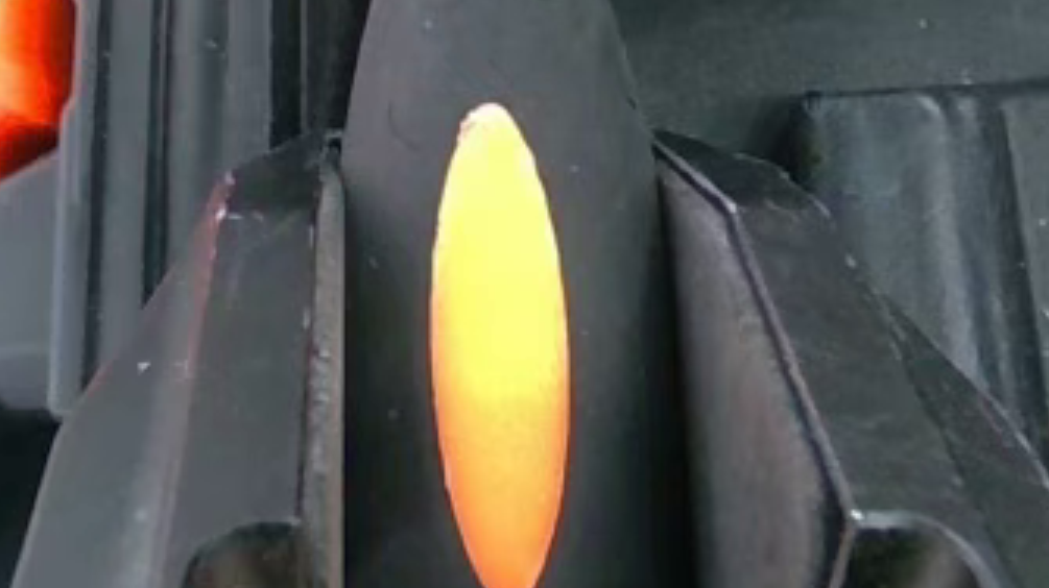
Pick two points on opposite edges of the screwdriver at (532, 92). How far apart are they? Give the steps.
Actual size ≈ 1.9 cm
Endpoints: (353, 97), (634, 90)
Size in the image = √((634 − 353)² + (97 − 90)²) = 281 px
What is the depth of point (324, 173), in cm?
8.3
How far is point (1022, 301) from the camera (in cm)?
9.1
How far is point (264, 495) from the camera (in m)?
0.057
